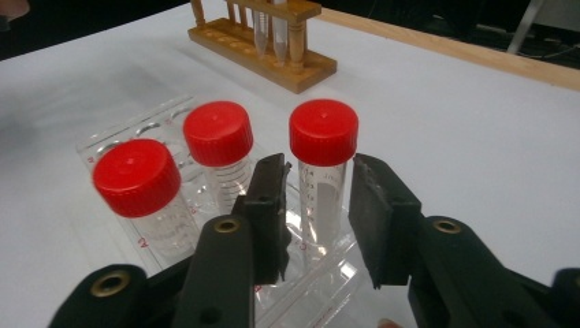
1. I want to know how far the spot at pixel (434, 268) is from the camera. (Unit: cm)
Depth: 6.1 cm.
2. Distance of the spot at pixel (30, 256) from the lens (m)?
Roughly 0.208 m.
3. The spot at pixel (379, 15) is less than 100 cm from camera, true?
no
